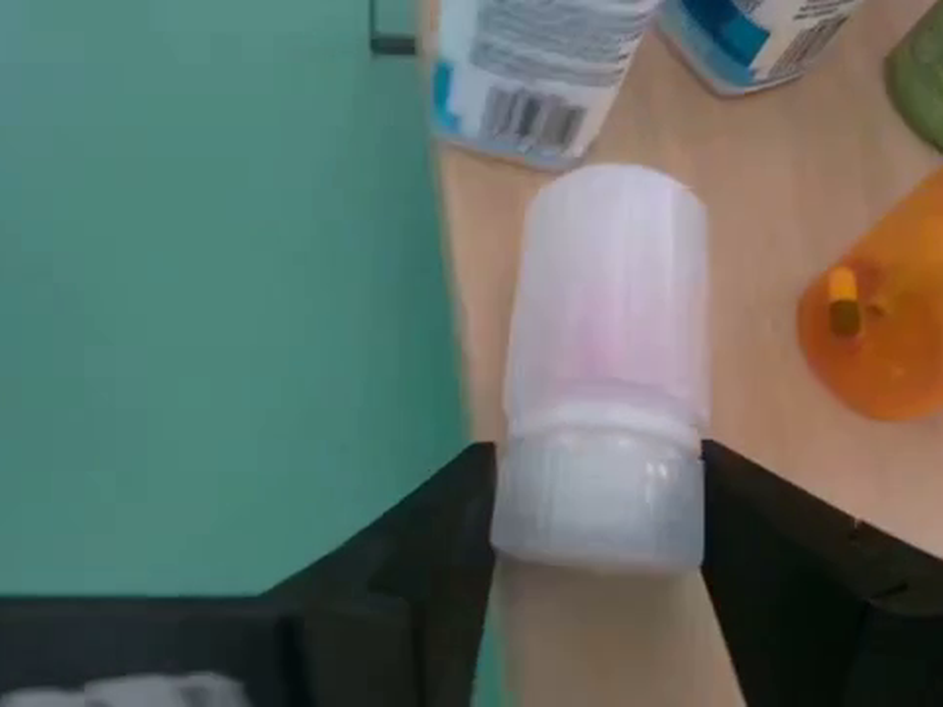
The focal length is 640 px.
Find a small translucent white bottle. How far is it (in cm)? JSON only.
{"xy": [600, 468], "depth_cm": 9.0}
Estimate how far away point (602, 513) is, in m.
0.087
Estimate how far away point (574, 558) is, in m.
0.088
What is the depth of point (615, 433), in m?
0.092
